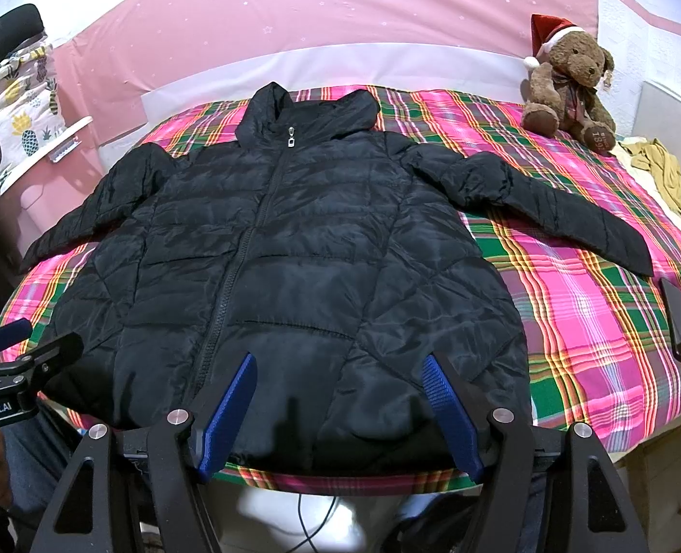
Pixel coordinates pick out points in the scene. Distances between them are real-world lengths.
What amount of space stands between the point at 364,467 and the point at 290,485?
0.058m

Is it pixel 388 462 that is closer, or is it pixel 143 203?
pixel 388 462

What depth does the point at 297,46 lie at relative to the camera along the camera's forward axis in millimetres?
730

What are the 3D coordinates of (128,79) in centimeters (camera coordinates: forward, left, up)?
(74.6, 82.7, 77.7)

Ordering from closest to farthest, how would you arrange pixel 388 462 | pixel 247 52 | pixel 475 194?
pixel 388 462
pixel 475 194
pixel 247 52

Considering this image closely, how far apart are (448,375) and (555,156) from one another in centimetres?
72.2

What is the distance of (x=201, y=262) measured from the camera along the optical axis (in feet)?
0.916

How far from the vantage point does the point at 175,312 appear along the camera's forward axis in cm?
23.7

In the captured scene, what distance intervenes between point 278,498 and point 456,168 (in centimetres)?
68.5

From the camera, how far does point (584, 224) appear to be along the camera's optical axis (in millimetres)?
318

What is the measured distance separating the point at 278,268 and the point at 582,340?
0.315 meters

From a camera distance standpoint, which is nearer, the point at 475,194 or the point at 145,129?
the point at 475,194

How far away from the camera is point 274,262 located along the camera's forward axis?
0.272 m

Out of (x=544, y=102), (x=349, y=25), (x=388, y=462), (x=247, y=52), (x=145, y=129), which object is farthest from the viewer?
(x=145, y=129)

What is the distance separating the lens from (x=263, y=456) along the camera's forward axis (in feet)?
0.541

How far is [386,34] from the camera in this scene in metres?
0.682

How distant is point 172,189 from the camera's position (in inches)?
15.82

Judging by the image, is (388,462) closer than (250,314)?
Yes

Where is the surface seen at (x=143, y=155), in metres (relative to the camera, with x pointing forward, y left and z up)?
(0.421, 0.356, 0.221)

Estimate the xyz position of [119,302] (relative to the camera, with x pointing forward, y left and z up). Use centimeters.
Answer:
(25.9, 24.2, -2.8)

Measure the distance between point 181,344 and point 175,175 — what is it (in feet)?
1.107

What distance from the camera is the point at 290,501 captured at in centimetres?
47.9

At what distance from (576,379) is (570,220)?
239mm
